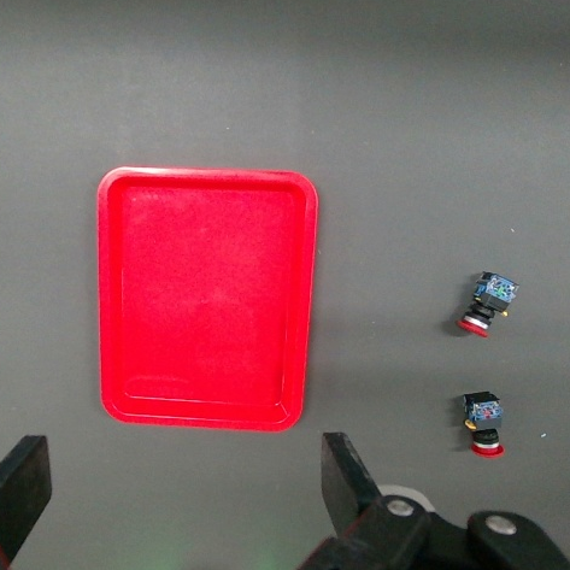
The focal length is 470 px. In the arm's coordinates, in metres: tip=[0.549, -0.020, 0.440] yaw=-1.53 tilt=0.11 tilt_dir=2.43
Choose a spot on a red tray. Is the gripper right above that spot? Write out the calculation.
Red tray: at (207, 297)
Where the gripper would land: (234, 279)
Error right in the picture ≈ -0.034 m
Error up in the picture ≈ -0.024 m
Picture right, in the arm's axes = (cos(yaw), sin(yaw)) = (cos(-1.53), sin(-1.53)) = (0.041, -0.999)
Picture up, in the arm's axes = (-sin(yaw), cos(yaw)) = (0.999, 0.041)
Move = error right × picture right + error up × picture up = -0.034 × (0.041, -0.999) + (-0.024) × (0.999, 0.041) = (-0.025, 0.033) m
Target = tip + move = (0.549, -0.020) + (-0.025, 0.033) = (0.524, 0.013) m
Length of the move = √((-0.025)² + 0.033²) = 0.041 m
Lined up (within 0.02 m)? 0.041 ≥ 0.02, so no
